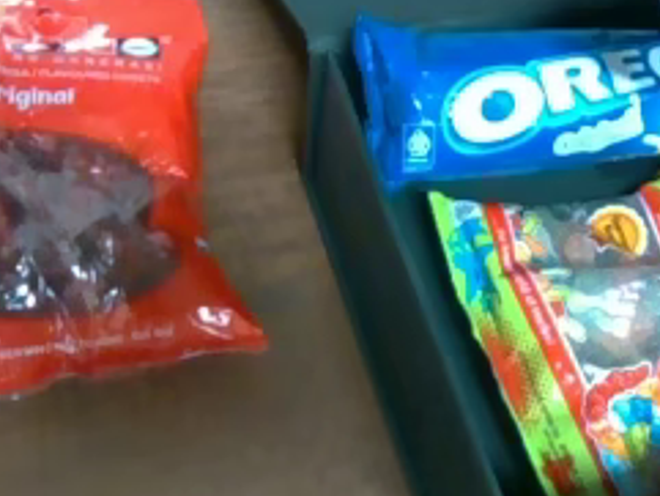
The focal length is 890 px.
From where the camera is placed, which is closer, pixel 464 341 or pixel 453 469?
pixel 453 469

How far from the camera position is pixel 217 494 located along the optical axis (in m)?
0.31

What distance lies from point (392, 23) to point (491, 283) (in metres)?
0.10

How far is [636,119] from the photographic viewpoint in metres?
0.32

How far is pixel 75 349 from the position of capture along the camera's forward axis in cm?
29.3

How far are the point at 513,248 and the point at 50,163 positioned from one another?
16.2 cm

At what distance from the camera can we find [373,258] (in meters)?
0.30

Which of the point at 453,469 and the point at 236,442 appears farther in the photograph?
the point at 236,442

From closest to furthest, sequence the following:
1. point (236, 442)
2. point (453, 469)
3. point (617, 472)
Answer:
point (453, 469)
point (617, 472)
point (236, 442)

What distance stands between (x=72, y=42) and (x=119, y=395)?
0.13 metres

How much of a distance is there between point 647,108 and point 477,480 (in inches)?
6.22

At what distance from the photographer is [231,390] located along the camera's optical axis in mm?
326

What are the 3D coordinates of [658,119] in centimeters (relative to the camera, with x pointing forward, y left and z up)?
(32.4, -12.4, 4.9)

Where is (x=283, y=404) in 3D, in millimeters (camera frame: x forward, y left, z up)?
(325, 16, -56)

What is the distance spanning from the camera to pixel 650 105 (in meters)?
0.32

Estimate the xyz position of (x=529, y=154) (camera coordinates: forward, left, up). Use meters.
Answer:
(0.325, -0.074, 0.035)

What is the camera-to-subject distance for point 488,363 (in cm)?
31.8

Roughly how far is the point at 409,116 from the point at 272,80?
0.09 meters

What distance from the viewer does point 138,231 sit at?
0.31m

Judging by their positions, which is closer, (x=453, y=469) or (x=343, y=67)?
(x=453, y=469)

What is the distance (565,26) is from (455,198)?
3.05 inches

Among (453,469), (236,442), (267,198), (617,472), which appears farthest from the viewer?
(267,198)

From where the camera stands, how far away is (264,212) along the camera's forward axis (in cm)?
35.9
